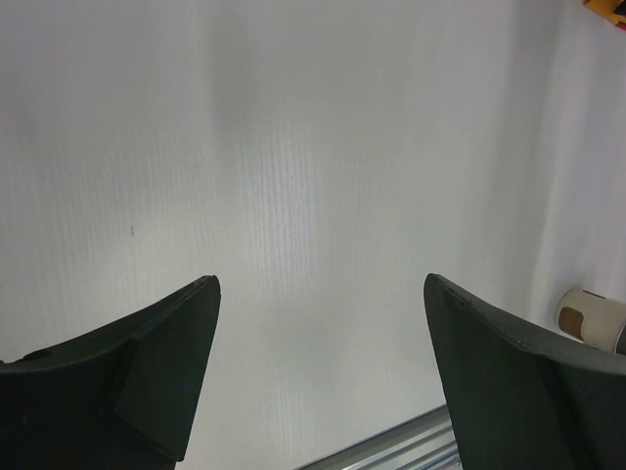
Is the gap between the camera and pixel (287, 414) smaller than 20cm? No
depth of pixel (29, 435)
Use cm. Roughly is fine. Digits only. 6
the camera and pixel (135, 453) less than 20cm apart? Yes
